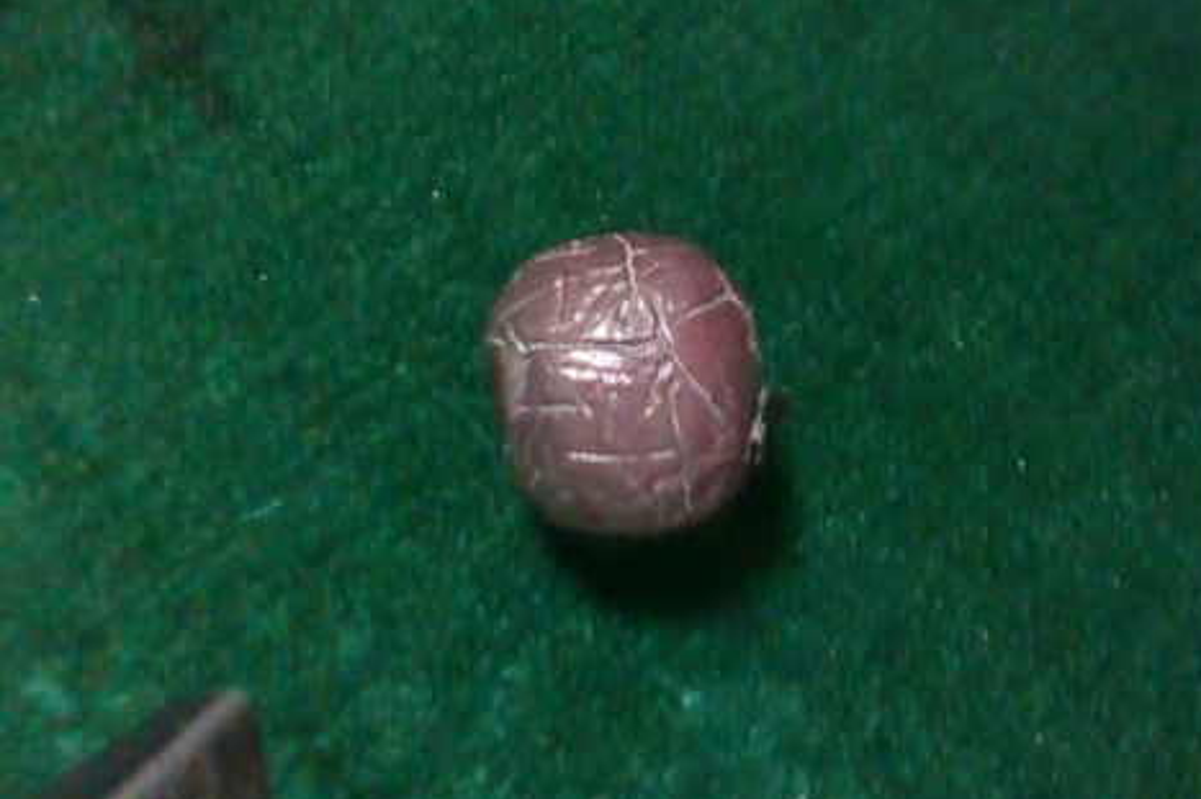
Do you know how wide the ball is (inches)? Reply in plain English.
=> To fit around the ball, the fingers should spread 1.9 inches.
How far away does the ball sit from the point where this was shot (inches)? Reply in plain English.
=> The ball has a depth from the camera of 11.0 inches.
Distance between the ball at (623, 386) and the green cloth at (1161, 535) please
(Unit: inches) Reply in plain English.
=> The green cloth lies at a distance from the ball of about 5.5 inches.
